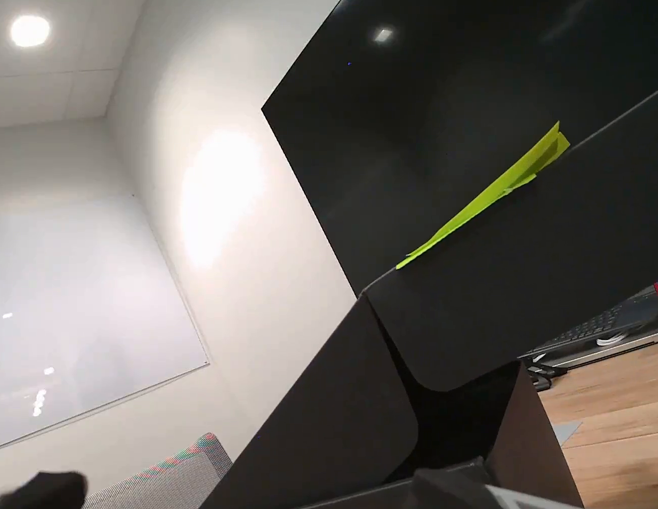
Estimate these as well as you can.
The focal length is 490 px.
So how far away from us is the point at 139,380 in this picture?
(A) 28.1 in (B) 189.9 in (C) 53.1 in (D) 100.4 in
D

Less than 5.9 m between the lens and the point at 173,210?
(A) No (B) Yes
B

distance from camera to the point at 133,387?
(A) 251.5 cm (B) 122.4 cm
A

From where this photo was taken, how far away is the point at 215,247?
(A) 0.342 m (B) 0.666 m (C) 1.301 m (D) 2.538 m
D

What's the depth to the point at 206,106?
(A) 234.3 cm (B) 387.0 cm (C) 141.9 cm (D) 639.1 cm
A

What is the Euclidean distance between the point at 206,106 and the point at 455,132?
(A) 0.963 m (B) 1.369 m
B

